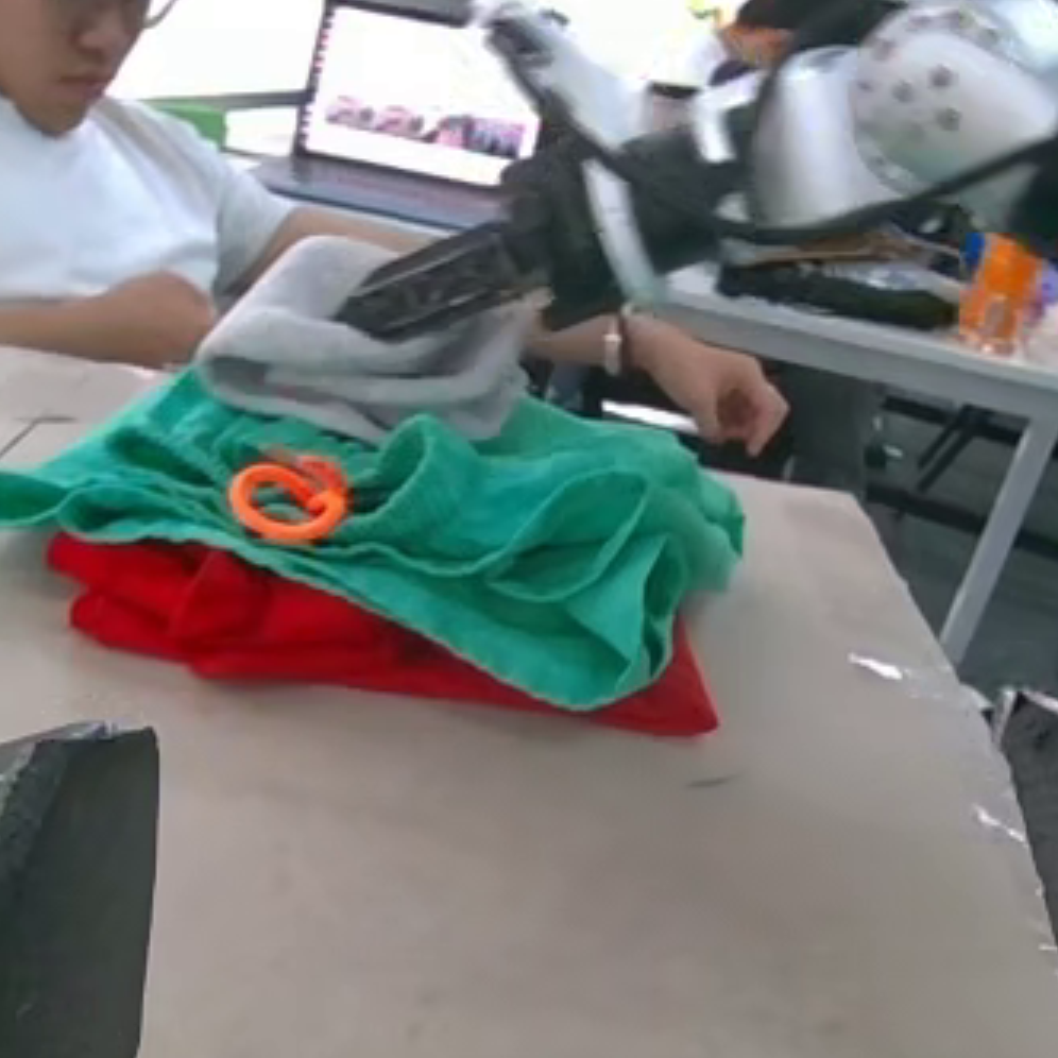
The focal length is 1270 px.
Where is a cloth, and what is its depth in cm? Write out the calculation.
Location: (275, 358)
Edge pixels: (235, 309), (522, 380)
Apparent size = √((522 - 235)² + (380 - 309)²) = 296 px
True size ≈ 10.7 cm
Distance = focal length × true size / apparent size = 1270 × 10.7 / 296 = 45.9 cm
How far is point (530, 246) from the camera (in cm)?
42.3
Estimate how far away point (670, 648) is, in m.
0.399
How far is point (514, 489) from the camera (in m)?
0.408
